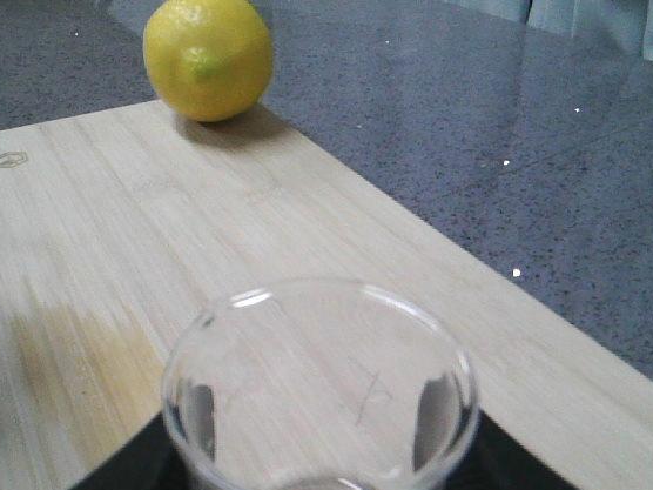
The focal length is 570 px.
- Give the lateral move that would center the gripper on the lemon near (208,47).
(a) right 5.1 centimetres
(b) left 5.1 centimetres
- (b)
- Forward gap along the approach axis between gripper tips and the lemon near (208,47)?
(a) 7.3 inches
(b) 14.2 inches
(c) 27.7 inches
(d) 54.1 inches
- (a)
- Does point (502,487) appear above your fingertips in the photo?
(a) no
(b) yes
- (a)
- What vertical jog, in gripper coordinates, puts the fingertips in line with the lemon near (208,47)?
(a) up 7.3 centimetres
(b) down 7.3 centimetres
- (a)
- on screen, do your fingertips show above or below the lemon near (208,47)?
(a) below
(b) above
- (a)
